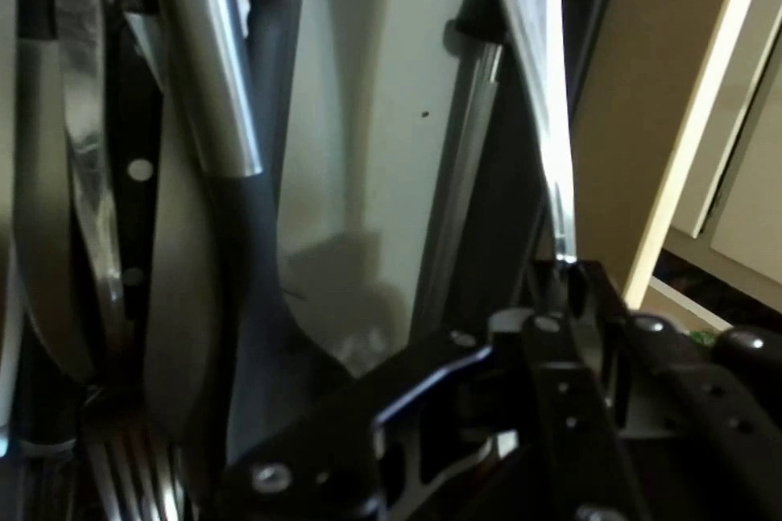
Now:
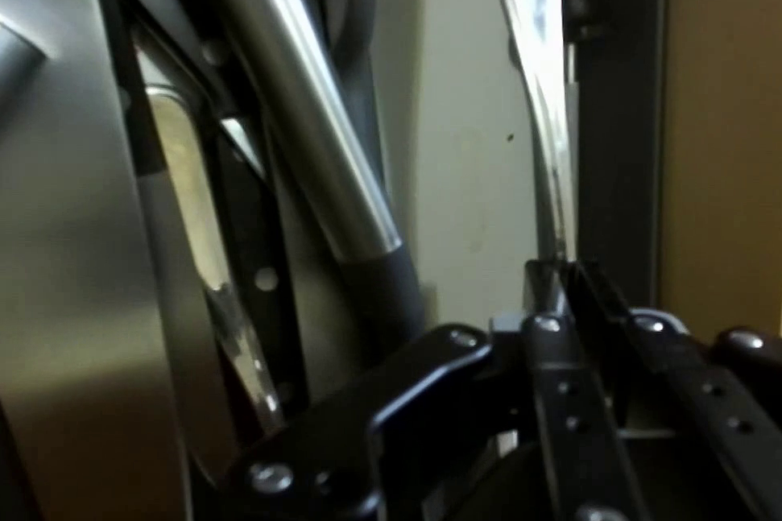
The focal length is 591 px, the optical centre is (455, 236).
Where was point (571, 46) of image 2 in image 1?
[499, 47]
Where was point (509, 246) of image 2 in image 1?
[399, 212]
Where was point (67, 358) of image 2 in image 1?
out of view
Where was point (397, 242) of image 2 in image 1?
[257, 170]
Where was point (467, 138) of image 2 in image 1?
[381, 102]
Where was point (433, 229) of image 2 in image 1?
[326, 175]
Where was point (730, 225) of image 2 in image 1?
[588, 252]
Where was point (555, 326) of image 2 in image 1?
on the gripper
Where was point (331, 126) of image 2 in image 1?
[220, 48]
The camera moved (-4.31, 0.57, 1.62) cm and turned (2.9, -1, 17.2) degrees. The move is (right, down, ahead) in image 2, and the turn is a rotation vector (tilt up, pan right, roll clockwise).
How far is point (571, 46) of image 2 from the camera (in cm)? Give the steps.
Match in image 1: (499, 47)
Lens distortion: small
Corrected for the turn = (499, 47) rotated by (-2.9, 1, -17.2) degrees = (456, 73)
Shift in x = 456 − 571 = -115 px
Pixels from centre = 456 − 455 = 1 px
Depth = (focal length × move right − pixels from centre × move ahead) / shift = (591 × (-4.31) − 1 × 1.62) / (-115) = (-2547.21 − 1.62) / (-115) = -2548.83 / (-115) = 22.2 cm
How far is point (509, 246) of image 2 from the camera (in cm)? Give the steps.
Match in image 1: (399, 212)
Lens distortion: small
Corrected for the turn = (399, 212) rotated by (-2.9, 1, -17.2) degrees = (409, 258)
Shift in x = 409 − 509 = -100 px
Pixels from centre = 409 − 455 = -46 px
Depth = (focal length × move right − pixels from centre × move ahead) / shift = (591 × (-4.31) − (-46) × 1.62) / (-100) = (-2547.21 − (-74.52)) / (-100) = -2472.69 / (-100) = 24.7 cm
